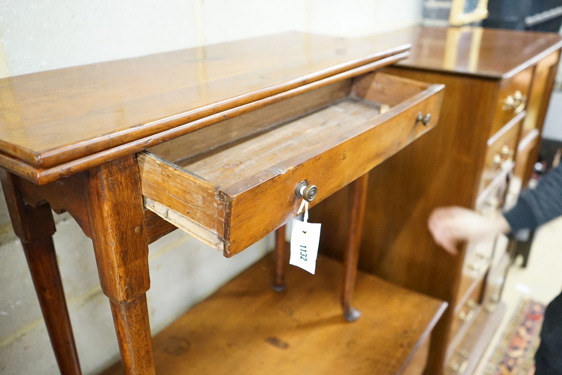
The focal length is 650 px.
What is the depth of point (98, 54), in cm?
96.6
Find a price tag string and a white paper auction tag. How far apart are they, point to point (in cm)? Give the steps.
Price tag string: pixel (304, 205), depth ≈ 77.3 cm
White paper auction tag: pixel (304, 242), depth ≈ 79.3 cm
Offset across the image ≈ 4.6 cm
Depth offset = 79.3 - 77.3 = 2.0 cm
Straight-line distance = √(offset across the image² + depth offset²) = √(4.6² + 2.0²) = 5.0 cm
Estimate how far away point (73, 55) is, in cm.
93.5
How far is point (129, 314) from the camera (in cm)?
76.0
